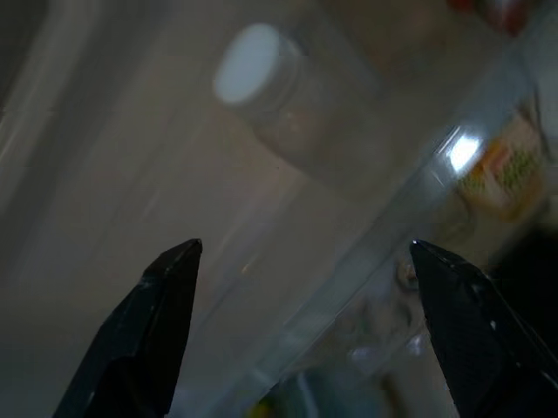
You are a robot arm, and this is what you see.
From the lens, point (278, 124) is about 0.147 metres away.
The camera sees point (181, 351) at a depth of 0.089 metres.
From where the picture was taken, point (476, 386) is about 0.073 metres away.
Of point (187, 328) and point (268, 66), the more remote from the camera is point (268, 66).
Point (184, 244) appears at a camera distance of 0.104 metres.
